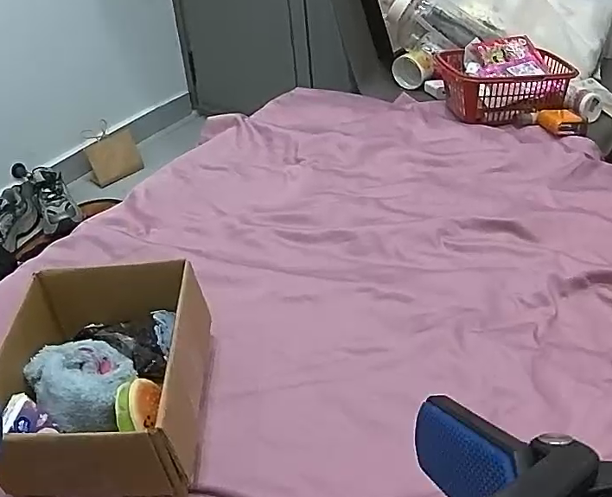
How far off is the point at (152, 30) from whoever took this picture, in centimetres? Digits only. 178.5
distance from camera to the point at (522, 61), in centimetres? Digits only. 93.9
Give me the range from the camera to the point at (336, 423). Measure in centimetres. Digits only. 49.3
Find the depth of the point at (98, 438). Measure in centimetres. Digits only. 38.9
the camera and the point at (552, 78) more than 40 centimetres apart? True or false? true
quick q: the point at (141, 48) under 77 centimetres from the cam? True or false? false
